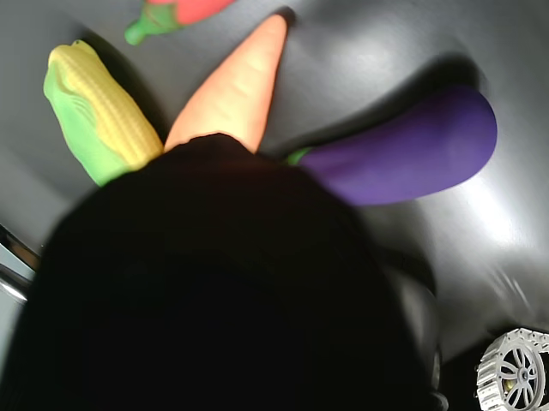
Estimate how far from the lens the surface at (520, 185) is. 19 cm
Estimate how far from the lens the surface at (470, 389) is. 30 cm
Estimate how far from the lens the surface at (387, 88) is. 17 cm
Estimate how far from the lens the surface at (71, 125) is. 18 cm
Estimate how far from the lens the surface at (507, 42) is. 13 cm
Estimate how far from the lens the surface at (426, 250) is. 25 cm
